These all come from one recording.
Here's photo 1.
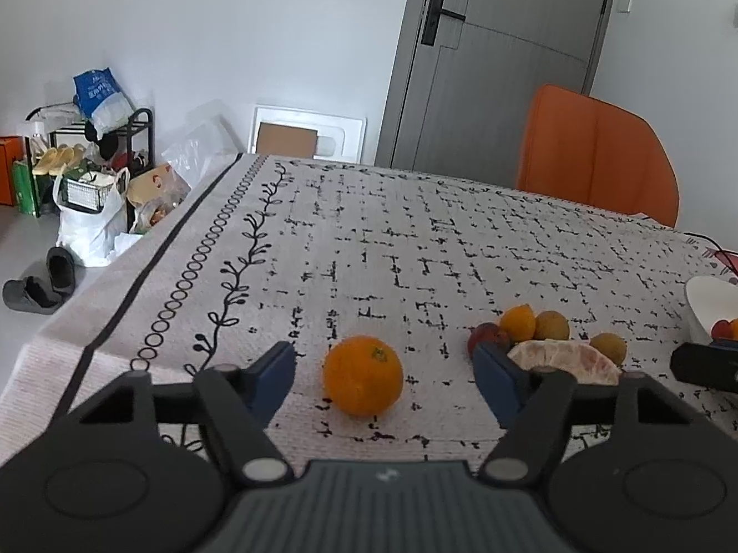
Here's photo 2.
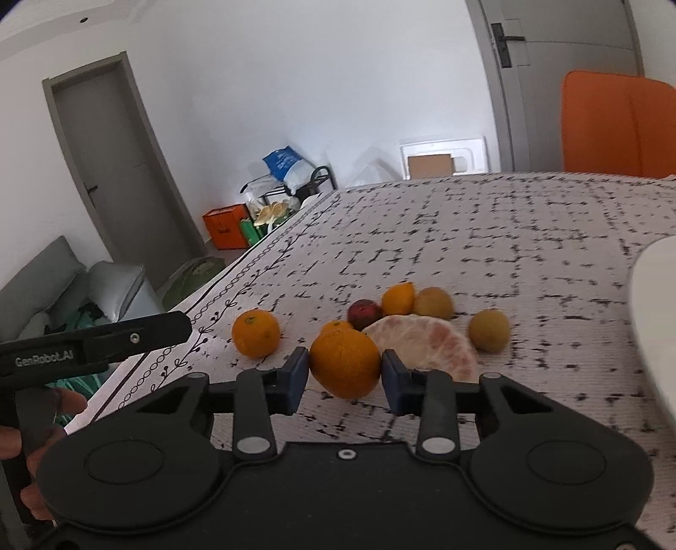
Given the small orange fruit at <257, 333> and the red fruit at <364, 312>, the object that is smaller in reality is the red fruit.
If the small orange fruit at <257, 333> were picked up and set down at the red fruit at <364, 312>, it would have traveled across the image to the right.
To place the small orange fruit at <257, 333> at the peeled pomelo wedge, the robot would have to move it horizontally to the right in the image.
